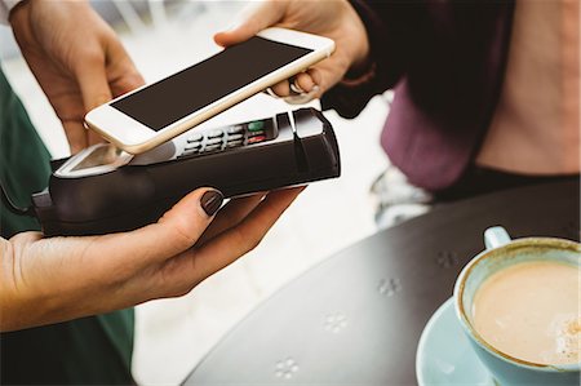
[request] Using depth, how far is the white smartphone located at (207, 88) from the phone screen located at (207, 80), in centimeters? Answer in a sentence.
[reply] The actual distance between the white smartphone located at (207, 88) and the phone screen located at (207, 80) is close to 1.1 centimeters.
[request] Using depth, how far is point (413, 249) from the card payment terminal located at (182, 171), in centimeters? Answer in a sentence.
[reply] The actual distance between point (413, 249) and the card payment terminal located at (182, 171) is close to 16.3 centimeters.
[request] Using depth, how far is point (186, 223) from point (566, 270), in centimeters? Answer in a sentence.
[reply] The actual distance between point (186, 223) and point (566, 270) is close to 18.9 centimeters.
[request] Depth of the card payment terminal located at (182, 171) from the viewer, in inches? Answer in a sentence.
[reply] From where the picture was taken, the card payment terminal located at (182, 171) is about 20.7 inches away.
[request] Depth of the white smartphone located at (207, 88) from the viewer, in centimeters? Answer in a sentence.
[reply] In camera coordinates, the white smartphone located at (207, 88) has a depth of 56.1 centimeters.
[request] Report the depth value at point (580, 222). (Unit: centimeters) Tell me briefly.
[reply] Along the camera's viewing axis, point (580, 222) is 61.6 centimeters out.
